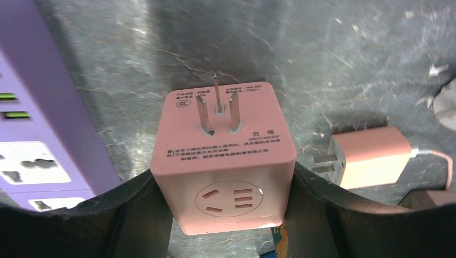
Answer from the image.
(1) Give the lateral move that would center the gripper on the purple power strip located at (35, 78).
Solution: Best guess: 8.2cm to the left.
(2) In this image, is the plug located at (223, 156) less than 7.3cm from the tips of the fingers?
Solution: Yes.
